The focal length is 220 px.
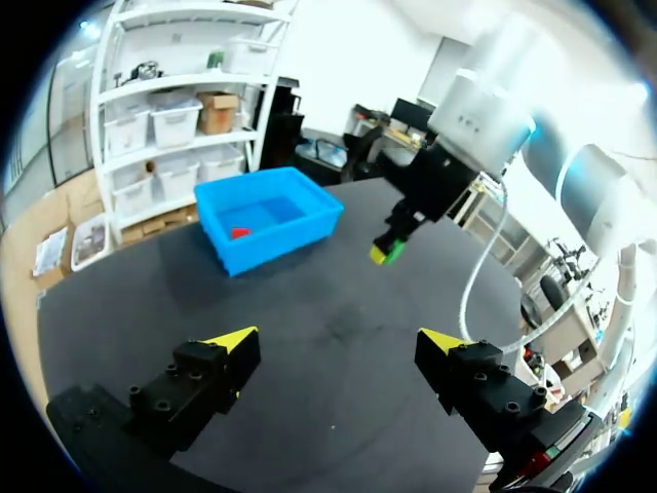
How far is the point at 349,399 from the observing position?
0.728 ft

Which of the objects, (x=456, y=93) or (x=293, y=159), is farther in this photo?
(x=293, y=159)

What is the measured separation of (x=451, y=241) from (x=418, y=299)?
12.80 inches

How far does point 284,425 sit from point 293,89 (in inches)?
88.65

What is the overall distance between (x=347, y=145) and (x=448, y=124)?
84.48 inches

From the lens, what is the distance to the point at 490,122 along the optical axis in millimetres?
133

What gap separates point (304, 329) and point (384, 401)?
0.482 feet

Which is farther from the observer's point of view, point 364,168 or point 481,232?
point 481,232

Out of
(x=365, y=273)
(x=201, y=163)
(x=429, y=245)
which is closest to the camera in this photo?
(x=365, y=273)

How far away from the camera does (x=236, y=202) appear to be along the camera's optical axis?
393mm

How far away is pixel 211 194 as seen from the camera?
0.335 meters

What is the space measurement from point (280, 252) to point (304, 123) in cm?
213.9

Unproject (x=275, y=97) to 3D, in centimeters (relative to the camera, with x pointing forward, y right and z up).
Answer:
(135.3, -49.4, 122.5)

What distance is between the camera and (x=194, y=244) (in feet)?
1.005

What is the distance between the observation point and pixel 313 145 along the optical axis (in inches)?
70.19

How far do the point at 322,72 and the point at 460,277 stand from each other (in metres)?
2.221

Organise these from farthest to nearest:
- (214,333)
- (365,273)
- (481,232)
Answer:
(481,232), (365,273), (214,333)

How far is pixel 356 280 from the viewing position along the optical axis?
0.372m

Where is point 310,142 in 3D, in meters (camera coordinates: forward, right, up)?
(1.791, -0.248, 0.994)

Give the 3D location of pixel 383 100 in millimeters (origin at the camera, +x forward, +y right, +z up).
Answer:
(2394, 623, 2065)

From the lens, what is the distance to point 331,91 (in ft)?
6.114

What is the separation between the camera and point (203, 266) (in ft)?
0.936

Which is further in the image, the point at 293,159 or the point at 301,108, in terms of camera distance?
the point at 301,108
